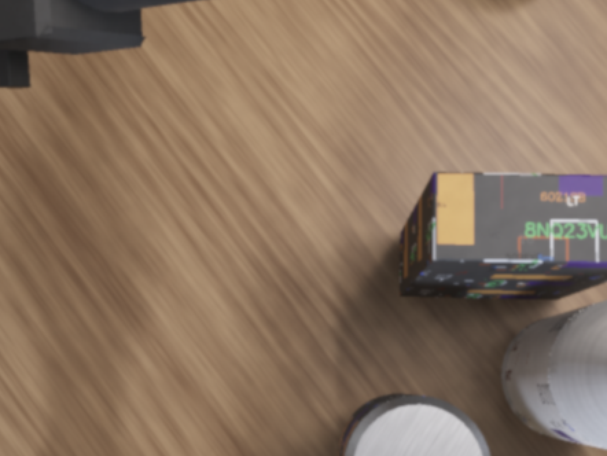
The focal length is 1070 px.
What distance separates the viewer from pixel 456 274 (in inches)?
18.81

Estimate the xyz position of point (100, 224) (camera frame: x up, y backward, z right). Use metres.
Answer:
(0.002, -0.611, -0.116)

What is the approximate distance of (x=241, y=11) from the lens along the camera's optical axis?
62.9 centimetres

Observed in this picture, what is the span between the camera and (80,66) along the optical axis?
62.5cm

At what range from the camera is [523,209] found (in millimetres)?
431

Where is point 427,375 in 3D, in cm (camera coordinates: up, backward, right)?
(-8.3, -59.7, 7.0)

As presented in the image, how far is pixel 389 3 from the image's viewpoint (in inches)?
24.76

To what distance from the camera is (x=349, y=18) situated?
62.8 cm

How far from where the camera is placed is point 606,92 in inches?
24.38

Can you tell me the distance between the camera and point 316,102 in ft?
2.036

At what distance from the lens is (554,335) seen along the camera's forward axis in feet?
1.593

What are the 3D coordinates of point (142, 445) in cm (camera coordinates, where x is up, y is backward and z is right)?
(-12.1, -59.3, -9.0)
